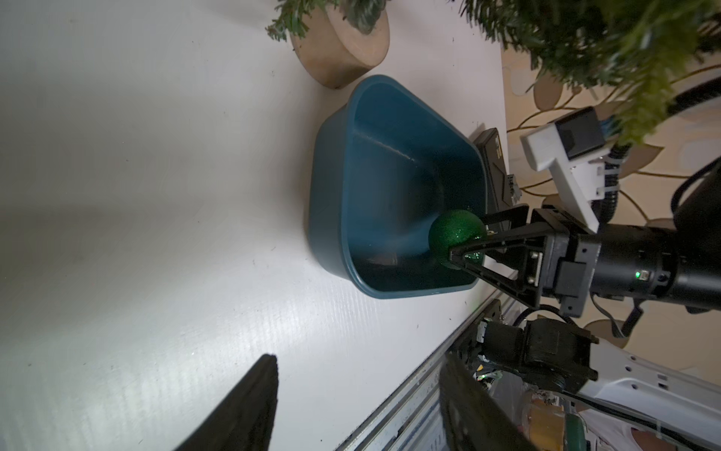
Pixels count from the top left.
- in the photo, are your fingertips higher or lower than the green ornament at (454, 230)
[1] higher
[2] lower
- 2
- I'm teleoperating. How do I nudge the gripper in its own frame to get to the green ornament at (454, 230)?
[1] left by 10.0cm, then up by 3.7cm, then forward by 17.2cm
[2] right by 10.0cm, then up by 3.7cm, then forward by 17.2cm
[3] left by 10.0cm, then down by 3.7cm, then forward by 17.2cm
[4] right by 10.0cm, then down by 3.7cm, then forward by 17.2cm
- 4
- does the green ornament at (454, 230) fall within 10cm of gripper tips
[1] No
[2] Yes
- 1
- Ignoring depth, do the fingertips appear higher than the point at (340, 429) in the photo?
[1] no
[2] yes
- 2
